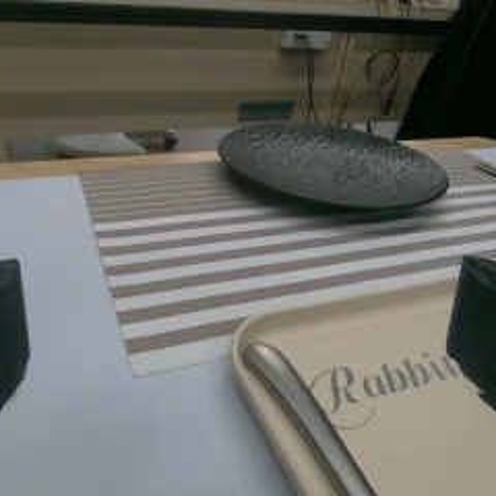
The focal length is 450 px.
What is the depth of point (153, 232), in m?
0.32
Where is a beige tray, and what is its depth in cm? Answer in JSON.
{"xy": [432, 443], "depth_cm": 18.5}
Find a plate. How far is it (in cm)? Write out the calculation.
Location: (333, 166)
Endpoints: (221, 143), (445, 188)
Apparent size = sqrt((445 - 221)**2 + (188 - 143)**2) = 228 px
Physical size ~ 20.0 cm
Depth = focal length * physical size / apparent size = 450 * 20.0 / 228 = 39.5 cm
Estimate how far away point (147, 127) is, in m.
1.46
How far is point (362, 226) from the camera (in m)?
0.35
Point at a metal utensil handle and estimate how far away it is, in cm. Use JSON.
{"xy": [265, 358], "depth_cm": 21.3}
